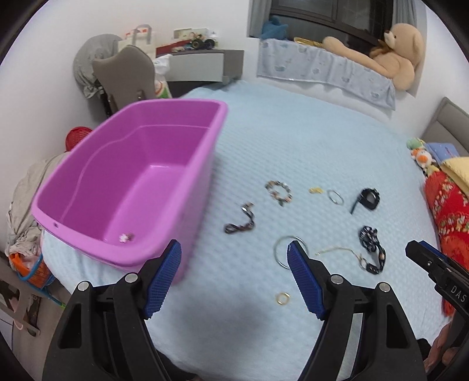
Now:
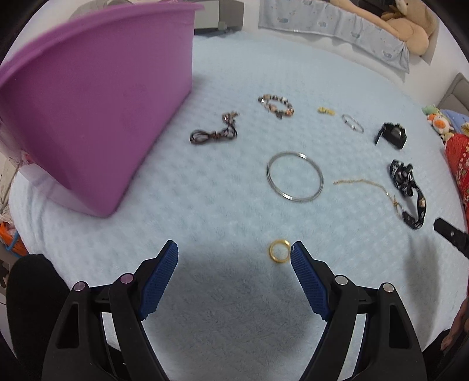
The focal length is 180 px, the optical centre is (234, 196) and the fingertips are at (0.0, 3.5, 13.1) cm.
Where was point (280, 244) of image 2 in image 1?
[282, 295]
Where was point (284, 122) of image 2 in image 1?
[284, 209]
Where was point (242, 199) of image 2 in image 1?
[261, 271]
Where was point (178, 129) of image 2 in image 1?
[212, 218]
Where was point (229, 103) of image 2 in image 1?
[245, 192]
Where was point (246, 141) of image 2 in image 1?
[260, 229]
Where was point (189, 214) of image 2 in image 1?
[232, 281]
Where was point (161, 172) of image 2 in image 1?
[209, 254]
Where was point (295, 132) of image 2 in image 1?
[292, 217]
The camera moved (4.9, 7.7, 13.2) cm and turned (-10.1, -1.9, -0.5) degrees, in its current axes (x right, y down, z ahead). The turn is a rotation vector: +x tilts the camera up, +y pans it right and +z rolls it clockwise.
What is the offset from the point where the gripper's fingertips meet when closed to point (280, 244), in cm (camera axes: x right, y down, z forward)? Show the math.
In image 1: (282, 295)
Lens distortion: too large to triangulate
Depth ≈ 16.0 cm
Right of the camera ≈ 4.2 cm
Down from the camera ≈ 4.5 cm
From the fingertips = (right, down, depth) - fingertips = (4.2, 4.5, 16.0) - (0.0, 3.5, 13.1) = (4.2, 1.0, 2.9) cm
Would closing now pinch that exact spot? no
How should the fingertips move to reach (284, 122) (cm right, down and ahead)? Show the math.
In image 1: (284, 209)
Lens distortion: too large to triangulate
Depth ≈ 25.9 cm
Right of the camera ≈ 7.8 cm
Down from the camera ≈ -11.6 cm
From the fingertips = (right, down, depth) - fingertips = (7.8, -11.6, 25.9) - (0.0, 3.5, 13.1) = (7.8, -15.1, 12.8) cm
Would closing now pinch that exact spot? no
